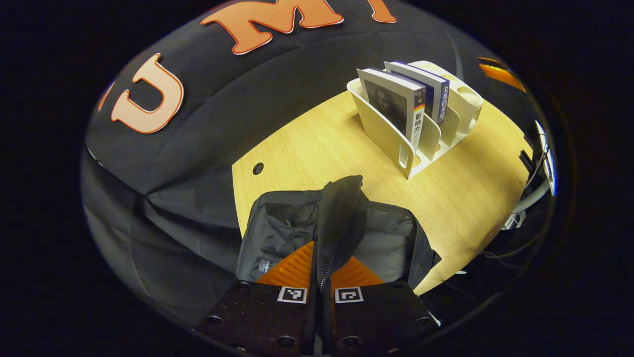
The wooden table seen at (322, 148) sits 52 cm from the camera.
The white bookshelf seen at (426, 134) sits 29 cm from the camera.
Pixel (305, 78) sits 46 cm from the camera.
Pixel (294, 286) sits 7 cm from the camera.
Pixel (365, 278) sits 8 cm from the camera.
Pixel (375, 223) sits 30 cm from the camera.
